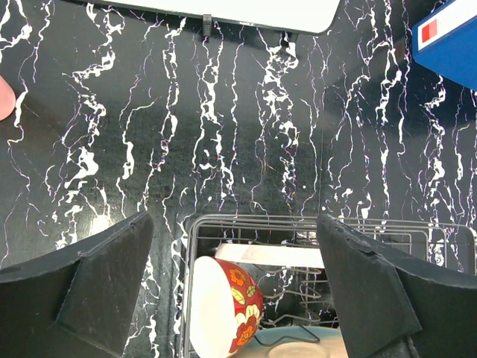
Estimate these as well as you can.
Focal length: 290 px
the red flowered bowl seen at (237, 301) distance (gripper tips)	180 millimetres
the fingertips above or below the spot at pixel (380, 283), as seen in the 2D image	above
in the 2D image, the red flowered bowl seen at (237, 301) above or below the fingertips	below
